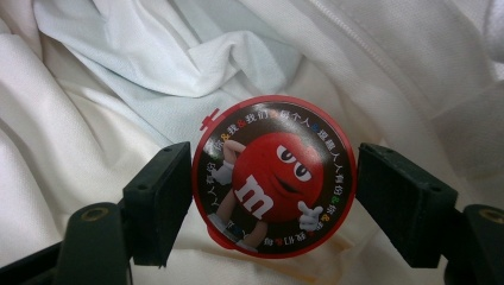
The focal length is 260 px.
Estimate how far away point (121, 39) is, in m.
0.16
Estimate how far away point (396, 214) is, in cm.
7.4
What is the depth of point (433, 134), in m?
0.10
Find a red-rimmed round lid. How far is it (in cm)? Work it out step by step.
Location: (273, 164)
Edges: (193, 176), (356, 176)
Size in pixels = 356 - 193 = 163 px
True size ~ 5.4 cm
Depth = focal length * true size / size in pixels = 260 * 5.4 / 163 = 8.6 cm
